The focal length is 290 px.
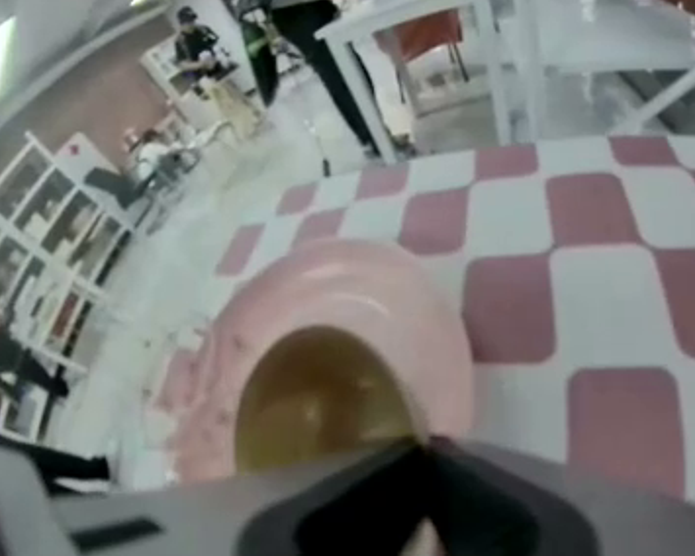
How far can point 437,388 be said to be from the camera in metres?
0.161

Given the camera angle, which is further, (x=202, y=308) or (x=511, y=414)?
(x=202, y=308)

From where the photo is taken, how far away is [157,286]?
2.468 meters

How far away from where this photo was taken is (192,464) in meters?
0.211

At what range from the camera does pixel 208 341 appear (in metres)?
0.274

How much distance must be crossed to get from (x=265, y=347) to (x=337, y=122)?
242.1cm

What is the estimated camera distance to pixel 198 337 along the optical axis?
1.130 feet

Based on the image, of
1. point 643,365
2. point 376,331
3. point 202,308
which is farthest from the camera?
point 202,308

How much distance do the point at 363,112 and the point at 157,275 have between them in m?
2.417

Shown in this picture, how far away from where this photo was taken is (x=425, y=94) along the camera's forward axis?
1.873m

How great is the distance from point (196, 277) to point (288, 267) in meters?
2.083

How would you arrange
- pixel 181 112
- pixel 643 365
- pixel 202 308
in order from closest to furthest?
pixel 643 365
pixel 202 308
pixel 181 112

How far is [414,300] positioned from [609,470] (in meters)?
0.159

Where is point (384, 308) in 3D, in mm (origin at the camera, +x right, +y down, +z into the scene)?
(28, 23, 220)

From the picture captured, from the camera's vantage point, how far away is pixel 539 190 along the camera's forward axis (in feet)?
0.689

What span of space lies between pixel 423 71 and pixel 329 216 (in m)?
2.548

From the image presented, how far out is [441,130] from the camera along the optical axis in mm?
1508

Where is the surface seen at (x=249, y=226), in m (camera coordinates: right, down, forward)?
(-0.140, -0.073, 0.424)

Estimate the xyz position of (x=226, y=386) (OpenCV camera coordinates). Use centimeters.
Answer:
(-11.5, 9.8, 26.4)

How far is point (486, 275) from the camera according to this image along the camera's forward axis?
196 mm

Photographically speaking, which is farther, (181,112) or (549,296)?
(181,112)

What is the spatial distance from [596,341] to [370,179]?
0.935 feet

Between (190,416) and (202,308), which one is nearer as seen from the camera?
(190,416)
